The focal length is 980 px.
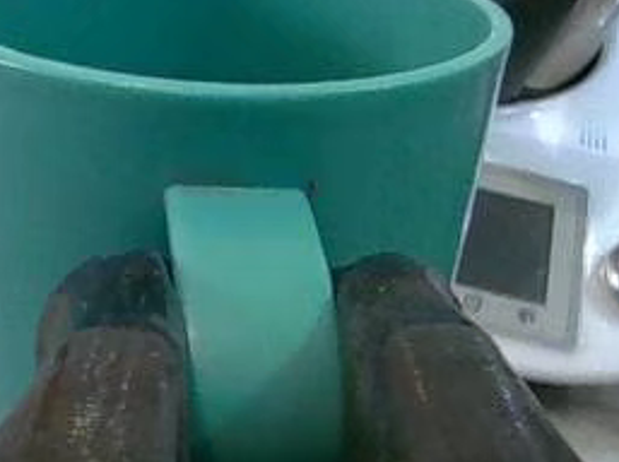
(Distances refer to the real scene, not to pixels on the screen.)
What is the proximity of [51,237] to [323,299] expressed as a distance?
0.124 feet

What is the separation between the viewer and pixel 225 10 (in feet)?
0.594

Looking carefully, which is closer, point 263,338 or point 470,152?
point 263,338

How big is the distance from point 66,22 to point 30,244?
0.070 metres

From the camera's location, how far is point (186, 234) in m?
0.093

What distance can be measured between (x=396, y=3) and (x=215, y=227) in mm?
86

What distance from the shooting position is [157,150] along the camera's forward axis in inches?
3.90

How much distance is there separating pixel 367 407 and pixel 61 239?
4.9cm

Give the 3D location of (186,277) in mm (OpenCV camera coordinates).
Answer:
(-11, 4, 88)

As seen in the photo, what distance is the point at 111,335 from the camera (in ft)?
0.244

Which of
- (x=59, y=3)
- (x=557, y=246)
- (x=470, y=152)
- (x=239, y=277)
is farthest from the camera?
(x=557, y=246)

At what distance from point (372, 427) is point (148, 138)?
0.041 meters

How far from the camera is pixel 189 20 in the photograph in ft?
0.594

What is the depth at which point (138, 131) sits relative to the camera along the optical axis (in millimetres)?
98

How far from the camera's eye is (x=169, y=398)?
0.224 feet

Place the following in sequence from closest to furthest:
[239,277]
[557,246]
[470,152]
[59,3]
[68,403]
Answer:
[68,403] → [239,277] → [470,152] → [59,3] → [557,246]

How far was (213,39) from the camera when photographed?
0.602ft

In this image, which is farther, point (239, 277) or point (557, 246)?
point (557, 246)

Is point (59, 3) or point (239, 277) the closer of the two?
point (239, 277)

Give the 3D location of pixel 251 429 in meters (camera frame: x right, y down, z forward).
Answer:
(-0.005, 0.016, 0.080)

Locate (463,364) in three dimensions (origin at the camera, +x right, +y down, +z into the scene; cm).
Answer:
(1.1, 1.0, 7.5)

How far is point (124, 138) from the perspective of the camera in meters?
0.099

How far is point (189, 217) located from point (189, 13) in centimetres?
9.4
